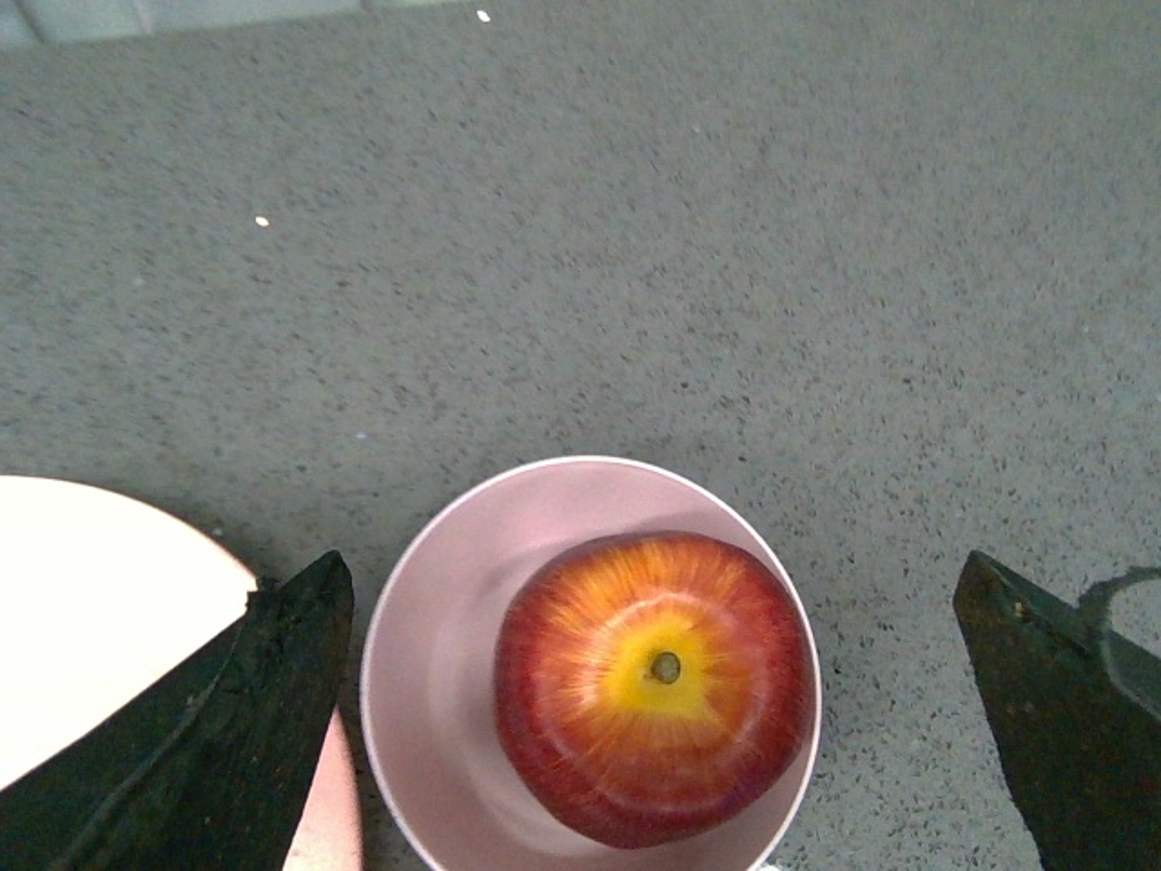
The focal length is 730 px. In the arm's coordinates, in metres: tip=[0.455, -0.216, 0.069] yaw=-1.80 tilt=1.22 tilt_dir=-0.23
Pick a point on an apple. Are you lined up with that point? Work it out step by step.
Apple: pixel (655, 652)
Going straight down, the gripper lands at: (606, 765)
Error right in the picture ≈ 0.012 m
Error up in the picture ≈ 0.024 m
Picture right, in the arm's axes = (cos(yaw), sin(yaw)) = (cos(-1.80), sin(-1.80)) = (-0.227, -0.974)
Picture up, in the arm's axes = (-sin(yaw), cos(yaw)) = (0.974, -0.227)
Move = error right · picture right + error up · picture up = 0.012 · (-0.227, -0.974) + 0.024 · (0.974, -0.227) = (0.021, -0.017) m
Goal = tip + move = (0.455, -0.216) + (0.021, -0.017) = (0.476, -0.233) m
Length of the move = √(0.021² + (-0.017)²) = 0.027 m
Lined up (within 0.02 m)? 0.027 ≥ 0.02, so no
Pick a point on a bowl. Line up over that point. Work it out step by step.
Bowl: pixel (458, 797)
Going straight down, the gripper lands at: (606, 765)
Error right in the picture ≈ -0.040 m
Error up in the picture ≈ 0.002 m
Picture right, in the arm's axes = (cos(yaw), sin(yaw)) = (cos(-1.80), sin(-1.80)) = (-0.227, -0.974)
Picture up, in the arm's axes = (-sin(yaw), cos(yaw)) = (0.974, -0.227)
Move = error right · picture right + error up · picture up = -0.040 · (-0.227, -0.974) + 0.002 · (0.974, -0.227) = (0.011, 0.039) m
Goal = tip + move = (0.455, -0.216) + (0.011, 0.039) = (0.466, -0.177) m
Length of the move = √(0.011² + 0.039²) = 0.041 m
Lined up before moving (within 0.02 m)? 0.041 ≥ 0.02, so no
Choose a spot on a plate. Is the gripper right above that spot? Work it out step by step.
Plate: pixel (115, 588)
Going straight down, the gripper lands at: (606, 765)
Error right in the picture ≈ -0.160 m
Error up in the picture ≈ 0.063 m
Picture right, in the arm's axes = (cos(yaw), sin(yaw)) = (cos(-1.80), sin(-1.80)) = (-0.227, -0.974)
Picture up, in the arm's axes = (-sin(yaw), cos(yaw)) = (0.974, -0.227)
Move = error right · picture right + error up · picture up = -0.160 · (-0.227, -0.974) + 0.063 · (0.974, -0.227) = (0.098, 0.142) m
Goal = tip + move = (0.455, -0.216) + (0.098, 0.142) = (0.553, -0.074) m
Length of the move = √(0.098² + 0.142²) = 0.173 m
Lined up (within 0.02 m)? 0.173 ≥ 0.02, so no
